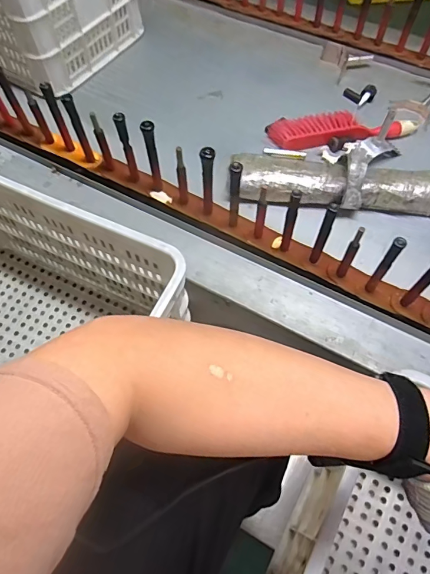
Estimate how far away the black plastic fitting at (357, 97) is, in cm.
92.4
